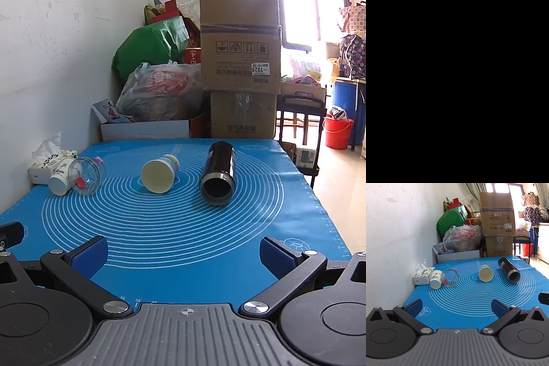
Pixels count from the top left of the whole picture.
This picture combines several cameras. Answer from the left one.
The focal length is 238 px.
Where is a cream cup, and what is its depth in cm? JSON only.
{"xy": [158, 174], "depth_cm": 47.1}
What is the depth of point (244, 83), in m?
0.704
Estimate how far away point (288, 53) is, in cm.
84.9
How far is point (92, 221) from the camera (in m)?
0.401
